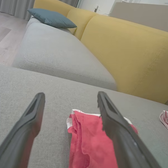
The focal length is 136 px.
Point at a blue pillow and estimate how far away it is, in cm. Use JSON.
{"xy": [52, 18], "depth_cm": 156.7}
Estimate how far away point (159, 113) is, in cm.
48.8
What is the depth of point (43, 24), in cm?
142.9
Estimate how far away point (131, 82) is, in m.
0.745
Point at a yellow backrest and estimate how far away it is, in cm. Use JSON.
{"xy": [137, 53], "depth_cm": 74.4}
